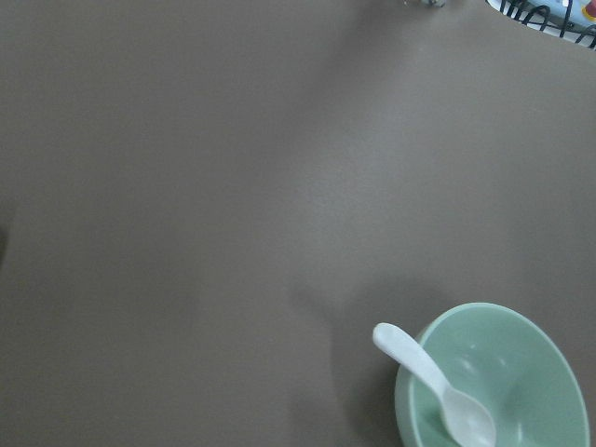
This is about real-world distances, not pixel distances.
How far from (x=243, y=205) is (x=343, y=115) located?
133 millimetres

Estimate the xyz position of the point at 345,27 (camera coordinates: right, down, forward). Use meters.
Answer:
(0.047, -0.198, 0.432)

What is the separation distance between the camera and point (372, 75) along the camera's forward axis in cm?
41.9

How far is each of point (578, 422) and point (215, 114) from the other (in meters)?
0.342

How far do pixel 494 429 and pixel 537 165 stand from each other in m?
0.271

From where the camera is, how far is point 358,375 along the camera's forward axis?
0.307 m

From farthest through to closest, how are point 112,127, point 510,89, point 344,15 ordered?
point 510,89 → point 344,15 → point 112,127

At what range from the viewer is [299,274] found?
321 millimetres

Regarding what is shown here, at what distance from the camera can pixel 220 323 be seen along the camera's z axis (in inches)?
11.44

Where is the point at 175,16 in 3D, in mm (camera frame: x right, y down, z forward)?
(-105, -180, 371)

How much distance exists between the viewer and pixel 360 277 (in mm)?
336

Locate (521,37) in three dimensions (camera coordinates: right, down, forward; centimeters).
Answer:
(27.1, -22.9, 52.3)

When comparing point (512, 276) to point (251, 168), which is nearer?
point (251, 168)

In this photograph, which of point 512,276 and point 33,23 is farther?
point 512,276

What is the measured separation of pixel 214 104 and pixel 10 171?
5.99 inches

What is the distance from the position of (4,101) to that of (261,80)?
0.192 meters

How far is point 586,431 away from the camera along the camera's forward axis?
282 mm

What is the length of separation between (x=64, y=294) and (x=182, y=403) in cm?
9.9

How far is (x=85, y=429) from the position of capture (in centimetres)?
24.6

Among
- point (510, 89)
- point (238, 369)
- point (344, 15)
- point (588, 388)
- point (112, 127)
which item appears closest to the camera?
point (238, 369)

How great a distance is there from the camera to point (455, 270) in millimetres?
367

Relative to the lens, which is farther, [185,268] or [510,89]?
[510,89]

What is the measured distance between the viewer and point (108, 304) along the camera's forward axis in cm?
27.3
